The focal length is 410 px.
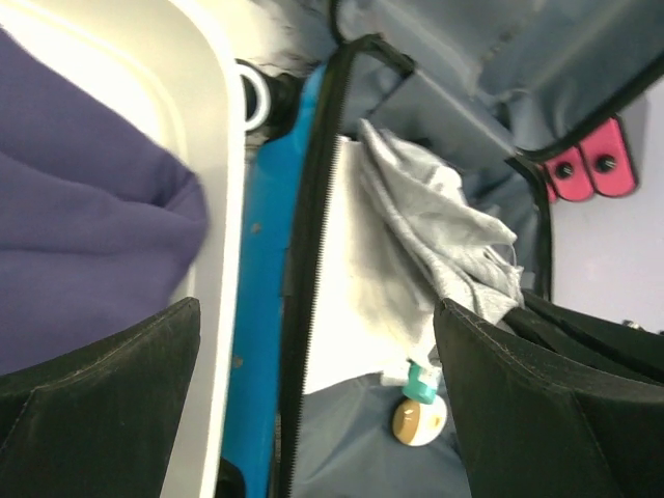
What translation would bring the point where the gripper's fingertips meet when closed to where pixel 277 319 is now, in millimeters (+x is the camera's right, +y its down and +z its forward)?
(-30, 22, 108)

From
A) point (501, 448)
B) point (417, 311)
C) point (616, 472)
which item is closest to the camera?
point (616, 472)

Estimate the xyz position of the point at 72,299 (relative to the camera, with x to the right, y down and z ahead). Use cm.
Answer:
(-14.1, 2.4, 21.6)

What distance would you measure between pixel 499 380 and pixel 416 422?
40.3 cm

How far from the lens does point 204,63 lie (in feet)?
0.837

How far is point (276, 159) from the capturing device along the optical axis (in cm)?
31.1

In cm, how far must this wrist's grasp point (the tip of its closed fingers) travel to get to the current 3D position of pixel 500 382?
7.4

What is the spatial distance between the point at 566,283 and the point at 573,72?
44.6cm

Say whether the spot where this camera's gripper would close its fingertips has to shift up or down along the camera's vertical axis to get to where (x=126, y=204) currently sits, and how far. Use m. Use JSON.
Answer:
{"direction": "up", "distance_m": 0.045}

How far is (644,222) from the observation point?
0.736 meters

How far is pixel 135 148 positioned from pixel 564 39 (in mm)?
516

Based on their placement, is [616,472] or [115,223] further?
[115,223]

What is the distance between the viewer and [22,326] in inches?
7.85

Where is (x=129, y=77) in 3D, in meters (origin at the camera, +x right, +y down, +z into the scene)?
(-0.142, -0.122, 0.279)

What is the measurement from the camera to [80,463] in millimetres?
78

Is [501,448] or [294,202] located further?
[294,202]

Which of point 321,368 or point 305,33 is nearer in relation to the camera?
point 321,368

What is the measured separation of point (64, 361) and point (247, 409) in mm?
197

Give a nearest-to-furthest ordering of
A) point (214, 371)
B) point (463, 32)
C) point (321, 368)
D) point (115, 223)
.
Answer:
point (115, 223)
point (214, 371)
point (321, 368)
point (463, 32)

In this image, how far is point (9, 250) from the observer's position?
0.626 ft

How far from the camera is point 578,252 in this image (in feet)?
2.646

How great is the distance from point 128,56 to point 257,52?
12.5 cm

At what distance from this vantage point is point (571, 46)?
19.79 inches

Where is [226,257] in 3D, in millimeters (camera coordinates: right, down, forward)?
(-66, 2, 250)

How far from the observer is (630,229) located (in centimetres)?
75.0

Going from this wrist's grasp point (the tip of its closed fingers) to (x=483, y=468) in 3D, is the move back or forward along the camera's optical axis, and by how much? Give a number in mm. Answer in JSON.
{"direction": "back", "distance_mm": 48}

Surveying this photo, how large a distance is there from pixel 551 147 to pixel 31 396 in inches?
23.83
